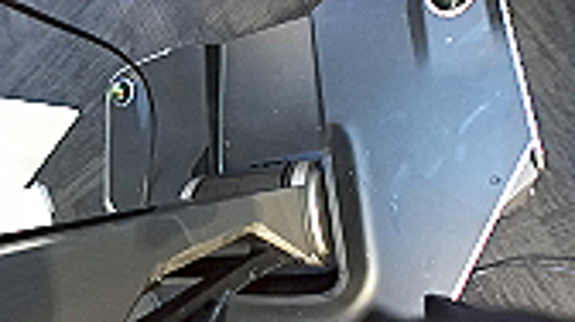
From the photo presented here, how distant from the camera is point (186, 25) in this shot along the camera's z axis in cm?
50.6
